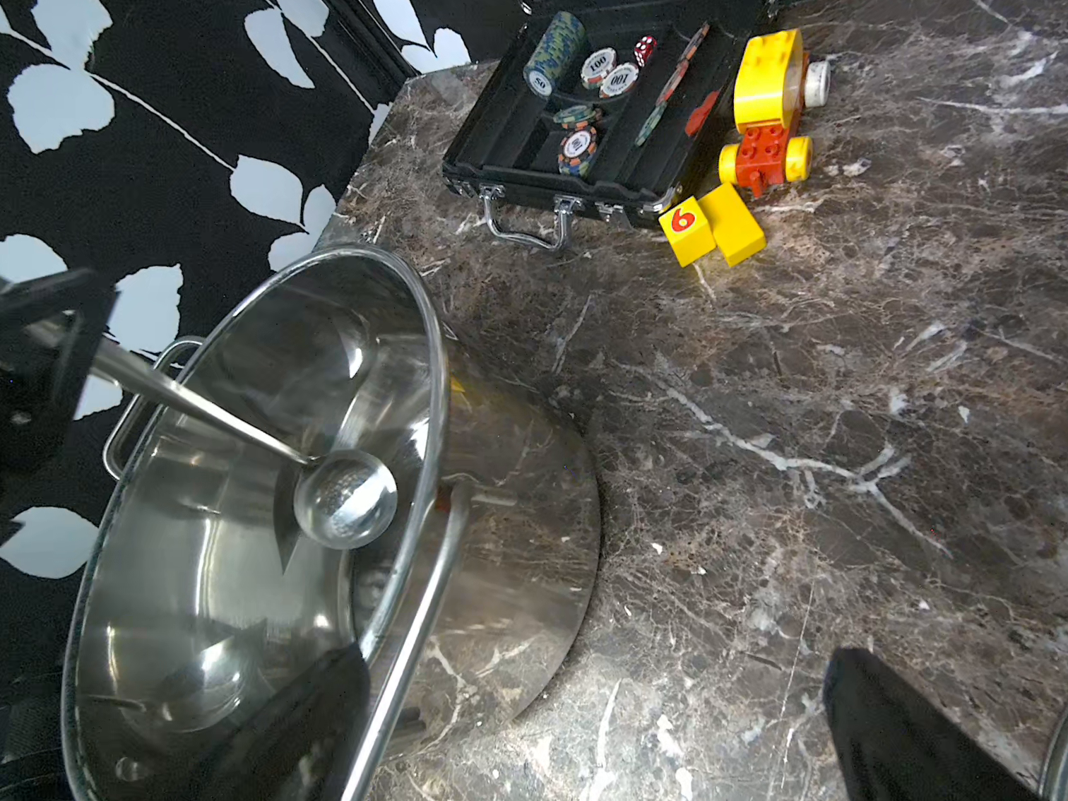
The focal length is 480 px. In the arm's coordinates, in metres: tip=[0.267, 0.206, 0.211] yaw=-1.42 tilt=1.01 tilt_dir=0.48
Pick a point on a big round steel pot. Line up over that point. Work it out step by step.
Big round steel pot: at (217, 600)
Going straight down, the gripper lands at: (763, 661)
Error right in the image ~ -0.312 m
Error up in the image ~ 0.030 m
Image right, in the arm's axes = (cos(yaw), sin(yaw)) = (cos(-1.42), sin(-1.42)) = (0.150, -0.989)
Image up, in the arm's axes = (-sin(yaw), cos(yaw)) = (0.989, 0.150)
Move = error right * image right + error up * image up = -0.312 * (0.150, -0.989) + 0.030 * (0.989, 0.150) = (-0.017, 0.313) m
Target = tip + move = (0.267, 0.206) + (-0.017, 0.313) = (0.250, 0.519) m
Length of the move = sqrt((-0.017)**2 + 0.313**2) = 0.313 m
Lined up before moving (within 0.02 m)? 0.313 >= 0.02, so no
